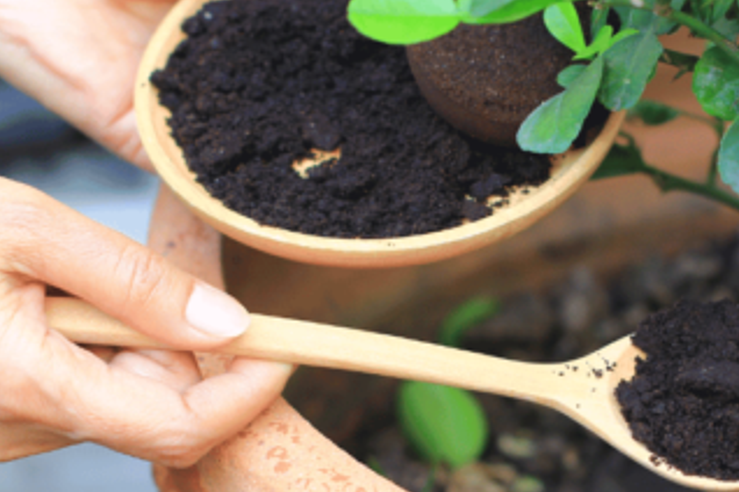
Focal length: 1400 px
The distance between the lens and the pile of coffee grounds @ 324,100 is 41.5 cm.
